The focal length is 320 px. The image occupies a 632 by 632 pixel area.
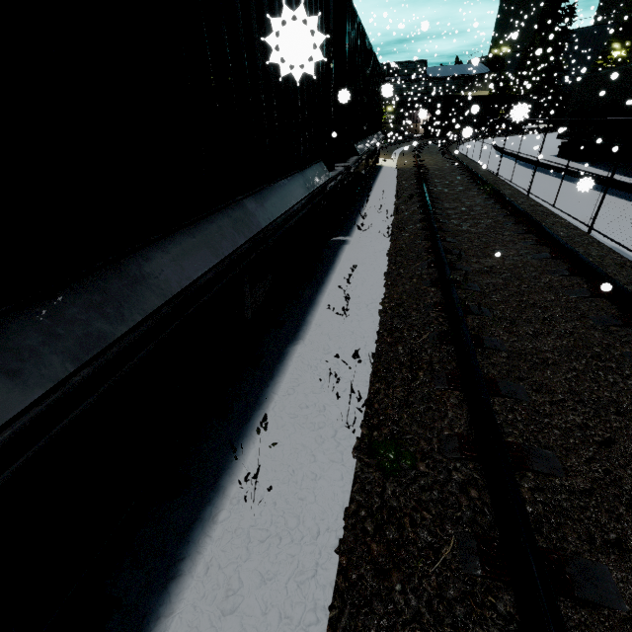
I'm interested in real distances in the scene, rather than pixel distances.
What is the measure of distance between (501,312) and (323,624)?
3766 mm

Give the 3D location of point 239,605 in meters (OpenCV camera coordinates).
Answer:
(-0.41, 1.54, 1.68)

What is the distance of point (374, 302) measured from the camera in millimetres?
4543

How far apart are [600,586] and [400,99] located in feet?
211

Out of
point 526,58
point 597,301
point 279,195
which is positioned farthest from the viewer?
point 526,58

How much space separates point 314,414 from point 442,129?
46.2 metres

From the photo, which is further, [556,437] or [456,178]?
[456,178]

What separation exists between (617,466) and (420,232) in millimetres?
5563

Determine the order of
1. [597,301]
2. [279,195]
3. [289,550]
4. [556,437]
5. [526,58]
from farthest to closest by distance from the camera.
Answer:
[526,58] → [597,301] → [279,195] → [556,437] → [289,550]

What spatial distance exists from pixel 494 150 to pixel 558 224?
74.4ft

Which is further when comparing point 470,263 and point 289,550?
point 470,263

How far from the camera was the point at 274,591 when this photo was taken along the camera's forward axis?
5.80ft

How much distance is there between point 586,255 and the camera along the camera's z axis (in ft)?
18.2

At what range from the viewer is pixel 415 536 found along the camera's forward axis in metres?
1.95

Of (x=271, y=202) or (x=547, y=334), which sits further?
(x=547, y=334)

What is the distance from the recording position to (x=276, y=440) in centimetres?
253

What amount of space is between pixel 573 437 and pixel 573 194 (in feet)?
43.6

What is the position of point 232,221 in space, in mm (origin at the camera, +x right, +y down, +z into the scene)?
(-591, -668, 2238)

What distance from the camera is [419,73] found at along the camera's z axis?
2069 inches

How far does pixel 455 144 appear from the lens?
2973cm

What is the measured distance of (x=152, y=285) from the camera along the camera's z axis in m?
1.50

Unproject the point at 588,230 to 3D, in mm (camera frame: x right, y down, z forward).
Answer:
(6030, -1893, 7004)

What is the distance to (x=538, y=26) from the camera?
52.1 m
